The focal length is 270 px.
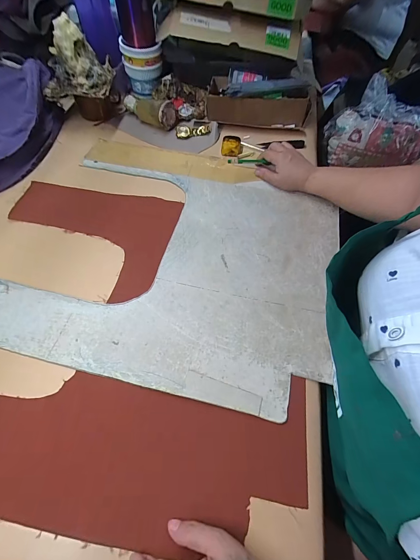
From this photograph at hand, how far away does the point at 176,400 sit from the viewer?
33.2 centimetres

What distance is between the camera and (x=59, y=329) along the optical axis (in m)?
0.374

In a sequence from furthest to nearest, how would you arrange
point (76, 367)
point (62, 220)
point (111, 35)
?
point (111, 35) > point (62, 220) > point (76, 367)

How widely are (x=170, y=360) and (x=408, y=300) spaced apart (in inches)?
10.47

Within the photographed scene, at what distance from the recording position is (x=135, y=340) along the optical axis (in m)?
0.366

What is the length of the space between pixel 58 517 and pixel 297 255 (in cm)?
43.8

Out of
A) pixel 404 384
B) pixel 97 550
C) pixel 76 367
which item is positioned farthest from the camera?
pixel 76 367

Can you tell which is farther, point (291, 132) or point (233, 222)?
point (291, 132)

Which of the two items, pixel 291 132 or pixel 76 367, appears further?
pixel 291 132

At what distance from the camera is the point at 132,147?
58.6cm

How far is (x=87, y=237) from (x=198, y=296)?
22.5cm

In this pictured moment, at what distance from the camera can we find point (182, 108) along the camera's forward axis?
2.072 ft

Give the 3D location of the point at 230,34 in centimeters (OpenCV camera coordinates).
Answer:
(4.0, -48.7, 53.5)

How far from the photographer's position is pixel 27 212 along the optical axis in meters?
0.482

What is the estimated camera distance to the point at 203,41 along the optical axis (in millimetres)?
547

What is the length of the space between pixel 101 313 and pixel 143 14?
58.8 centimetres

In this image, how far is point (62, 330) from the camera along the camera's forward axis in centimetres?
37.4

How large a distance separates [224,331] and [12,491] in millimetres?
288

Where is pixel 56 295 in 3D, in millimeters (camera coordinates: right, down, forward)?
(-227, 23, 399)

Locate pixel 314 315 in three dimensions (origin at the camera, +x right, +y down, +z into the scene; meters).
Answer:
(0.147, 0.050, 0.379)

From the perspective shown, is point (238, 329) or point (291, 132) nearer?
point (238, 329)

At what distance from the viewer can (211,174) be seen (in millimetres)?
543

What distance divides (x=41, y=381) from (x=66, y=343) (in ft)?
0.171
